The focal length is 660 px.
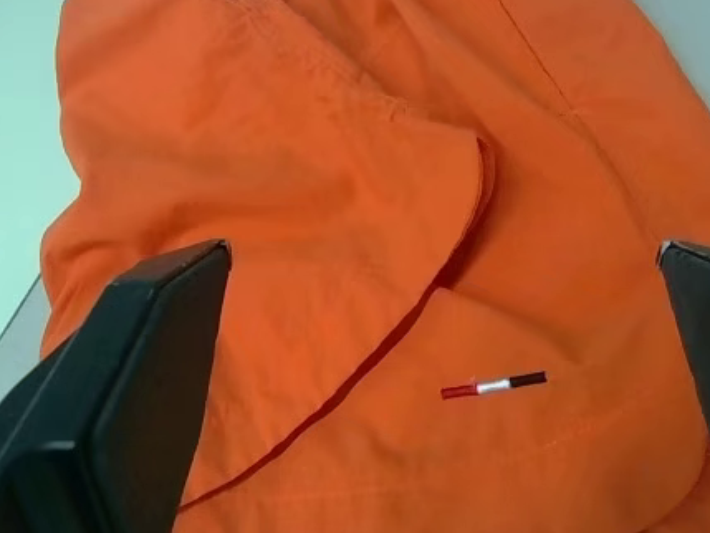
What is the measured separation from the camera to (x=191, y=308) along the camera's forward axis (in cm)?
8.6

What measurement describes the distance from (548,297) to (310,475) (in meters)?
0.093

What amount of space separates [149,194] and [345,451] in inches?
6.51

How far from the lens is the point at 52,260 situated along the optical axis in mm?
308

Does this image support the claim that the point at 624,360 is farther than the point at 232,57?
No

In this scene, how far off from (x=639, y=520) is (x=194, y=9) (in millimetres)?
308

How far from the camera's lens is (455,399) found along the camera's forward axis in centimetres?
19.8

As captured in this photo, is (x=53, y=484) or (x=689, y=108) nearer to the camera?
(x=53, y=484)

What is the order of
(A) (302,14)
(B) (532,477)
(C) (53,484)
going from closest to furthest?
1. (C) (53,484)
2. (B) (532,477)
3. (A) (302,14)

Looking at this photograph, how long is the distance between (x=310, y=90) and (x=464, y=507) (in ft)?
0.636

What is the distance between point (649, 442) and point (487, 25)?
0.591ft

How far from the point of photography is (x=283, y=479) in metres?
0.209

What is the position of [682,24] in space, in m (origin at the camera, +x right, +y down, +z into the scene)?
(0.129, -0.096, 0.246)

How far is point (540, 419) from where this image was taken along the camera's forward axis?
186 millimetres

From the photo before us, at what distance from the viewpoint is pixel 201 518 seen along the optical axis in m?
0.215

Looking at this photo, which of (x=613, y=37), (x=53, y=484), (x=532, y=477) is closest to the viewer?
(x=53, y=484)

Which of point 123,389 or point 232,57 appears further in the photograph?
point 232,57

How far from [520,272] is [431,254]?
3.2 cm

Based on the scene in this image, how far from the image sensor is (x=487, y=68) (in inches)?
9.93

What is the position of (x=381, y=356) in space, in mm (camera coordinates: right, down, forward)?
(9, 30, 220)

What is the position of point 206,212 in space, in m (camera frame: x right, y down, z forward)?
(-0.066, -0.024, 0.292)

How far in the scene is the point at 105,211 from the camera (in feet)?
1.023

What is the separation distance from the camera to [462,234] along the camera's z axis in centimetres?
22.3
